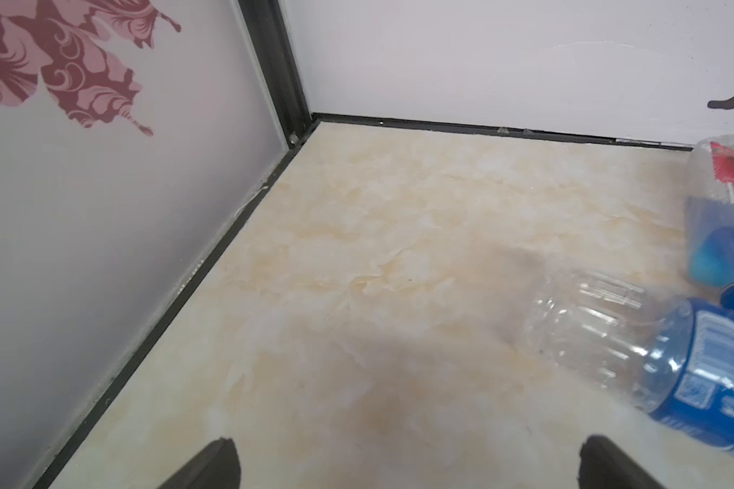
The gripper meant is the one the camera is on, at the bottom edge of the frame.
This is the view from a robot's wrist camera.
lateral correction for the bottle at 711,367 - right
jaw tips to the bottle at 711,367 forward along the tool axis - 63 millimeters
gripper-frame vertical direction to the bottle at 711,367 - down
